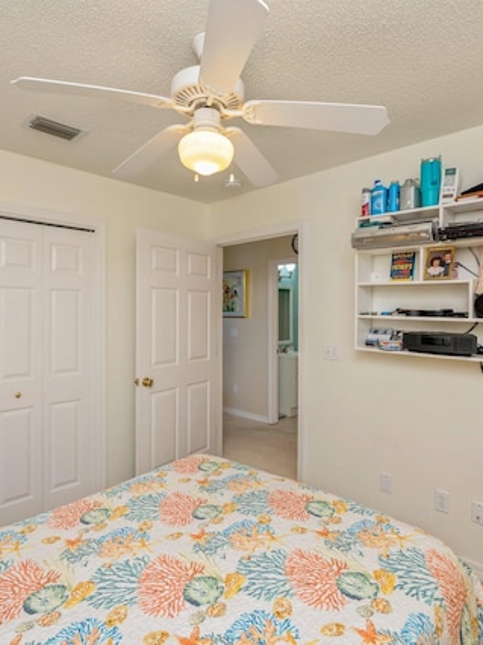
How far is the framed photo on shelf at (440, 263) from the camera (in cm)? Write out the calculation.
Edge pixels: (438, 247), (438, 279)
True span ≈ 17.1 cm
Apparent span = 279 − 247 = 32 px
Focal length ≈ 420 px
Distance = focal length × true span ÷ apparent span = 420 × 17.1 ÷ 32 = 224.4 cm
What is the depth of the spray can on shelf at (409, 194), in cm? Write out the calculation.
Edge pixels: (409, 178), (409, 209)
True span ≈ 16.9 cm
Apparent span = 209 − 178 = 31 px
Distance = focal length × true span ÷ apparent span = 420 × 16.9 ÷ 31 = 229.0 cm
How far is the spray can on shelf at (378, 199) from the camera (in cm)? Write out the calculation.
Edge pixels: (378, 179), (377, 215)
True span ≈ 20.6 cm
Apparent span = √((378 − 377)² + (215 − 179)²) = 36 px
Distance = focal length × true span ÷ apparent span = 420 × 20.6 ÷ 36 = 240.3 cm
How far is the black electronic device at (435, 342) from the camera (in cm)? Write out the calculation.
Edge pixels: (402, 341), (477, 345)
True span ≈ 39.1 cm
Apparent span = √((477 − 402)² + (345 − 341)²) = 75 px
Distance = focal length × true span ÷ apparent span = 420 × 39.1 ÷ 75 = 219.0 cm
